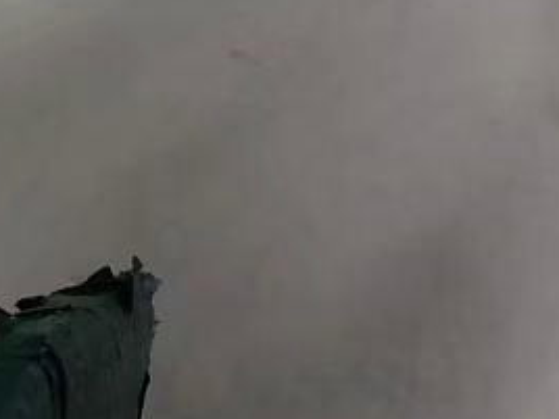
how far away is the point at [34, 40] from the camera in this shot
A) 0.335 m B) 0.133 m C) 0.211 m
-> C)
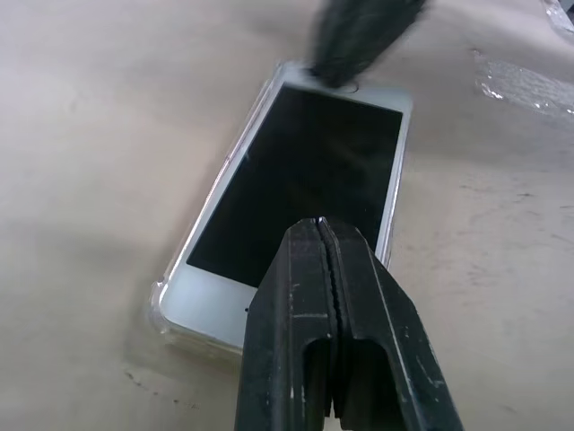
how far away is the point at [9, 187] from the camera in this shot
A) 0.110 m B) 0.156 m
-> A)
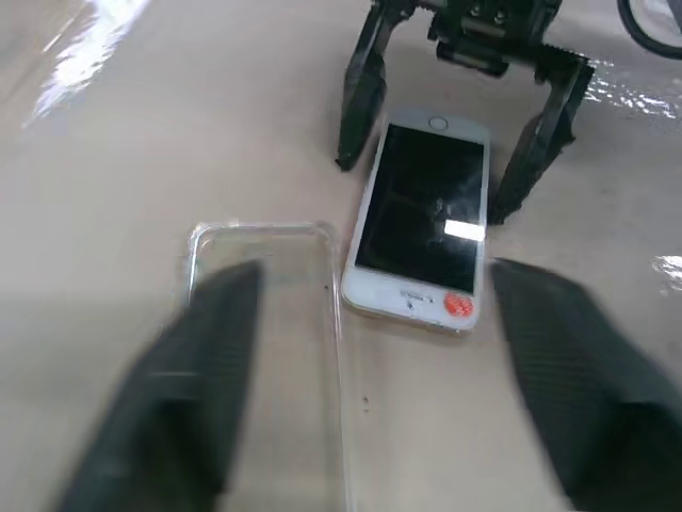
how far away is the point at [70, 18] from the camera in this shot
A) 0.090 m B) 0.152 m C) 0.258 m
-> C)
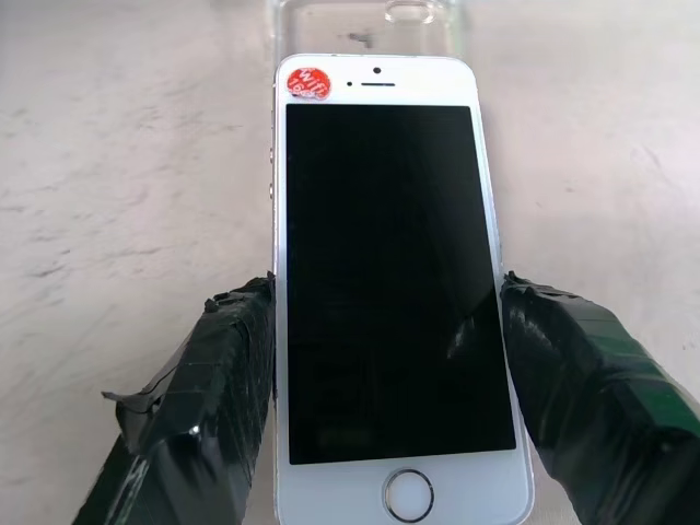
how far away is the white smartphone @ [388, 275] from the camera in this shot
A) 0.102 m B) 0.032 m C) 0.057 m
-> A)
